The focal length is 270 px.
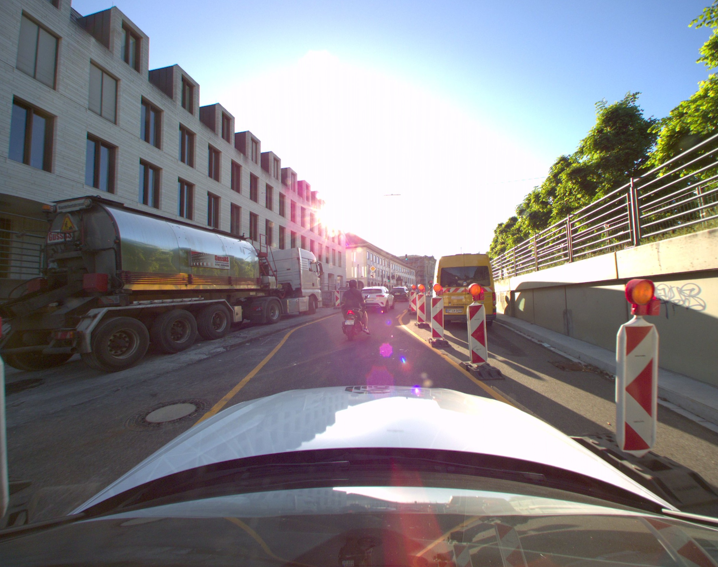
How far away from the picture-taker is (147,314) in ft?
21.5

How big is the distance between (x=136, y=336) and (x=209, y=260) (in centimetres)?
279

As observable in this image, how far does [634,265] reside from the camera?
14.4 ft

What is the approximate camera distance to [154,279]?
6335 mm

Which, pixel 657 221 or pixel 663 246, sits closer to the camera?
pixel 663 246

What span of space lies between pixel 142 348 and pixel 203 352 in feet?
3.83

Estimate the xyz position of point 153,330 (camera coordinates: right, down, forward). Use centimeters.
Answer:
(-475, 108, 637)

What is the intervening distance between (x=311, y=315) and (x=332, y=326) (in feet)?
12.1

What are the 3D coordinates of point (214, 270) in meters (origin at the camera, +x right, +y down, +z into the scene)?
(-4.29, -0.39, 8.15)

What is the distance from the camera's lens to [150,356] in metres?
6.53

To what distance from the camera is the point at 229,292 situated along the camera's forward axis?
9311mm

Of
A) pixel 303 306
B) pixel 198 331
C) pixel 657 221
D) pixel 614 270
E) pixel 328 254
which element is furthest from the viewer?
pixel 328 254

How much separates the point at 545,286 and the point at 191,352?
31.4 feet

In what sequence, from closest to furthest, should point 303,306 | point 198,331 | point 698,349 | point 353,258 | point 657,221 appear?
point 698,349, point 657,221, point 198,331, point 303,306, point 353,258

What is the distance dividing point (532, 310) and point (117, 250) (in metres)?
11.3

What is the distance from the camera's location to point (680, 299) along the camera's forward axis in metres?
3.76

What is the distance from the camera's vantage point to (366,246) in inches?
2363

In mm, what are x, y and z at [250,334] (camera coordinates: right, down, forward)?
(-3312, 1534, 8342)

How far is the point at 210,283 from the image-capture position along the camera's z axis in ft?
26.6

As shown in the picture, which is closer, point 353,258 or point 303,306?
point 303,306

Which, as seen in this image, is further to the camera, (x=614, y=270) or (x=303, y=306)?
(x=303, y=306)

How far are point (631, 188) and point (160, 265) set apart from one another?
974 centimetres

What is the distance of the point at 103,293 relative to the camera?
5749mm
